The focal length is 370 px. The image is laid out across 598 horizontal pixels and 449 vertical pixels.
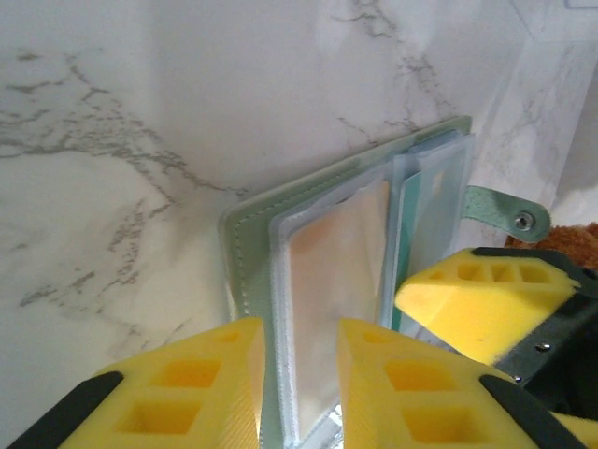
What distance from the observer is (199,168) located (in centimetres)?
8.4

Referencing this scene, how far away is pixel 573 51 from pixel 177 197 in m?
0.43

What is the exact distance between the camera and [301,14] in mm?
93

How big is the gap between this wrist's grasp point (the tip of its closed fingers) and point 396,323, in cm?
9.2

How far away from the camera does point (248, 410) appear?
0.07 m

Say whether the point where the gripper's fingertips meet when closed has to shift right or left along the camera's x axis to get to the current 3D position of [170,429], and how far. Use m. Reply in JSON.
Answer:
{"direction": "left", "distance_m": 0.022}

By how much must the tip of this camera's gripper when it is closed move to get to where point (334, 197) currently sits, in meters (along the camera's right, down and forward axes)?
(0.011, -0.038, 0.027)

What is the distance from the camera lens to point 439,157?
0.535 feet

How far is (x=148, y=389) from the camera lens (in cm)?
5.9

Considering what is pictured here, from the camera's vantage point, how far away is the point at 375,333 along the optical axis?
8.0cm

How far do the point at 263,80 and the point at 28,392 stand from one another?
82 millimetres

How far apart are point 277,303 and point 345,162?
0.05m

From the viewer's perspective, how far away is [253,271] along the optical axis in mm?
106

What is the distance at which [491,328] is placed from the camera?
0.499 feet

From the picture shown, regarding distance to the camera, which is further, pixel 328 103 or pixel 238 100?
pixel 328 103

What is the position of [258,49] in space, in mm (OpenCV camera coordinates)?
(-9, -41, 86)

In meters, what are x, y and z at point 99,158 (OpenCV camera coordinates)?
(-0.037, -0.012, 0.067)

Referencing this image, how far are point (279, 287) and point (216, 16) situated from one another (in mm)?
76

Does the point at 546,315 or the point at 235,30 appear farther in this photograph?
the point at 546,315

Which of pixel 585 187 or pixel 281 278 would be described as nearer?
pixel 281 278

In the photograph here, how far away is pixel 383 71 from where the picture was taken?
126 mm

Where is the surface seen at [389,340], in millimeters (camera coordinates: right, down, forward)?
(19, 25, 77)

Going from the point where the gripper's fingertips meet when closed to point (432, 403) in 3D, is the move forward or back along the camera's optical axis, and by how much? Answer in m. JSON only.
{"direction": "back", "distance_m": 0.039}

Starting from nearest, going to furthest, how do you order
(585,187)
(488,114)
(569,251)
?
1. (488,114)
2. (569,251)
3. (585,187)

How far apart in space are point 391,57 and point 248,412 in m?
0.12

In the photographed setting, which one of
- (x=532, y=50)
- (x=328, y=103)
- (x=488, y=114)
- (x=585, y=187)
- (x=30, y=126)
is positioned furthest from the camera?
(x=585, y=187)
